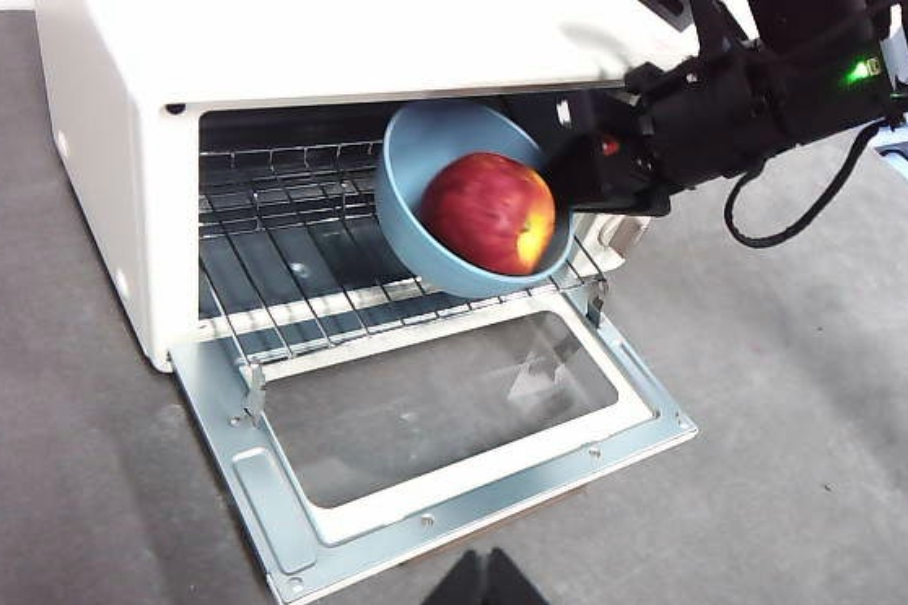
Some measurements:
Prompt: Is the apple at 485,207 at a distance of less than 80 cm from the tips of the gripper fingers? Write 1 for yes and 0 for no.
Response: 1

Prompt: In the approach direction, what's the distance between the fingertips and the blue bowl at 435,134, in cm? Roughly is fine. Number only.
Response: 36

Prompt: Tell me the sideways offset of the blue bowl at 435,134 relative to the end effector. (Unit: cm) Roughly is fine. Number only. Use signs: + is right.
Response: -3

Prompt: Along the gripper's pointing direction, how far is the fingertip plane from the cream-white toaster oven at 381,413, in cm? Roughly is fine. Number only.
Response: 34

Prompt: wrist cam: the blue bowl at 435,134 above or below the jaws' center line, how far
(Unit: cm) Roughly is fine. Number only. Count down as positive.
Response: -6

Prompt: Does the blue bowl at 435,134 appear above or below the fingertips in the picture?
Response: above

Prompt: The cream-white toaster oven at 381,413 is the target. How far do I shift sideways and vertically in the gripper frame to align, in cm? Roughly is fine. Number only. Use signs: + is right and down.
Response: (-7, 11)

